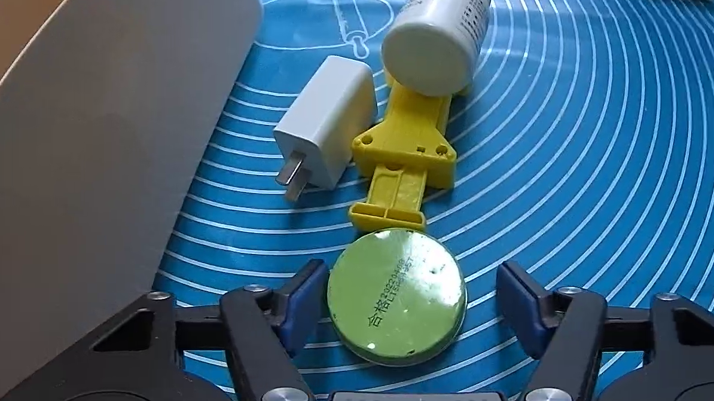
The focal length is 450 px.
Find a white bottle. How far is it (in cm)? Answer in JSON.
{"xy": [433, 40], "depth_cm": 16.4}
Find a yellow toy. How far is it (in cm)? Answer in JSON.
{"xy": [407, 153], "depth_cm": 17.7}
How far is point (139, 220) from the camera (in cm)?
14.8
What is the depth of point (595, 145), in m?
0.204
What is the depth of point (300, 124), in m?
0.172
